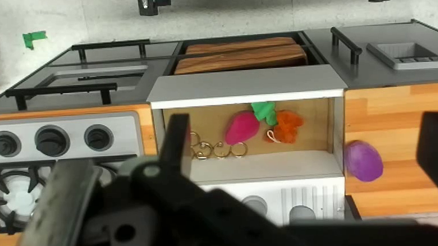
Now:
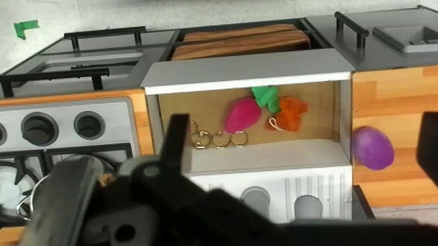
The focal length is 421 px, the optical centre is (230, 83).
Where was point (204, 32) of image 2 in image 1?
[206, 45]
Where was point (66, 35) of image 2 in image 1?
[73, 46]
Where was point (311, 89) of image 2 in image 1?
[307, 105]
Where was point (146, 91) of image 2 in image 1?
[152, 106]
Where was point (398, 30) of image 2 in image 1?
[390, 46]
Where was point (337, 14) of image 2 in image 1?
[333, 30]
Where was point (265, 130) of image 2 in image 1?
[263, 142]
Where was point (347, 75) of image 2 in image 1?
[340, 92]
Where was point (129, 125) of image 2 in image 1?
[136, 138]
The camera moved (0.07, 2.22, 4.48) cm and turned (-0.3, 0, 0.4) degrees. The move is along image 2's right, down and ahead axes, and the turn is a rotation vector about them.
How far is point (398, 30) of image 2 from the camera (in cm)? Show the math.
Same point in image 1: (390, 46)
Lens distortion: small
Corrected for the turn = (390, 46) rotated by (0.3, 0, -0.4) degrees = (390, 43)
Parallax in y = 43 − 30 = 13 px
Pixels from centre = 43 − 83 = -40 px
Depth = (focal length × move down − pixels from centre × move ahead) / parallax = (421 × 2.22 − (-40) × 4.48) / 13 = (934.62 − (-179.2)) / 13 = 1113.82 / 13 = 85.7 cm
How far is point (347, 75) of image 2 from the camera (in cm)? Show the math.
Same point in image 1: (340, 92)
Lens distortion: small
Corrected for the turn = (340, 92) rotated by (0.3, 0, -0.4) degrees = (340, 89)
Parallax in y = 89 − 75 = 14 px
Pixels from centre = 89 − 83 = 6 px
Depth = (focal length × move down − pixels from centre × move ahead) / parallax = (421 × 2.22 − 6 × 4.48) / 14 = (934.62 − 26.88) / 14 = 907.74 / 14 = 64.8 cm
